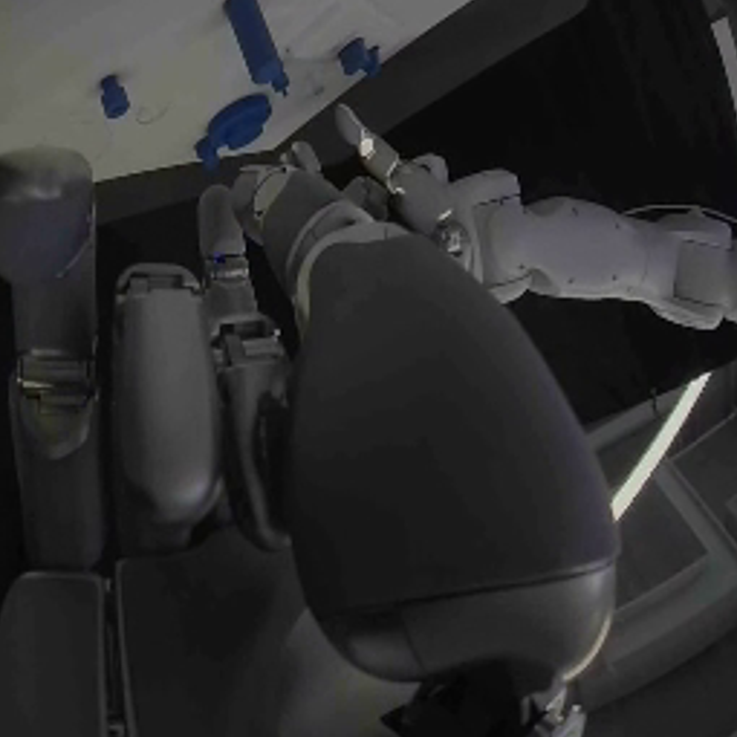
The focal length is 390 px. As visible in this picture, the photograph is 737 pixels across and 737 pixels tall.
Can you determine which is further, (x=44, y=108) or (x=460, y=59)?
(x=460, y=59)

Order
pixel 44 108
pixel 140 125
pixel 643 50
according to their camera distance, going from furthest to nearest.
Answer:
1. pixel 643 50
2. pixel 140 125
3. pixel 44 108

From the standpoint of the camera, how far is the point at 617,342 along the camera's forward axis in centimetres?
138.6

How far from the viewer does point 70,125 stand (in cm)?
14.8

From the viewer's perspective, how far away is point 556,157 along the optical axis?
105.2 centimetres

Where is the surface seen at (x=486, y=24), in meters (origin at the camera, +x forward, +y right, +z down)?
(0.404, 0.164, -0.339)

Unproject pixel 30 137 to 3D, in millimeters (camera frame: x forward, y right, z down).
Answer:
(131, -169, -88)

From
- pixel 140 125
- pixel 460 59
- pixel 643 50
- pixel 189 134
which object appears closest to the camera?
pixel 140 125

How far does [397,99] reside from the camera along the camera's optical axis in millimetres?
536

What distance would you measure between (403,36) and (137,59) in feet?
0.87

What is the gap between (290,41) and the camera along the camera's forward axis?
8.86 inches

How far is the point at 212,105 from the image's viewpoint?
0.808 feet

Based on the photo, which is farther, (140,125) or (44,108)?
(140,125)

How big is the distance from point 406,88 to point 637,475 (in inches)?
58.51

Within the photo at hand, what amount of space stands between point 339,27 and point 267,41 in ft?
0.41

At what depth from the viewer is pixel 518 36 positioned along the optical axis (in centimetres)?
53.3

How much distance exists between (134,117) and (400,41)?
25.9cm

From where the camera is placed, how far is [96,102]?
144 mm

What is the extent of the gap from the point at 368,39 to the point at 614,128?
3.849ft

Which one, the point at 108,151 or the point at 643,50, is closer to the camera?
the point at 108,151

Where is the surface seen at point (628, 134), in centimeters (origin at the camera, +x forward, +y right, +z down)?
(104.5, 88.8, -57.1)

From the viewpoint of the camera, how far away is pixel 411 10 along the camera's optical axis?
0.865 ft

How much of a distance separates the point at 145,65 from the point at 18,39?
7.3 centimetres
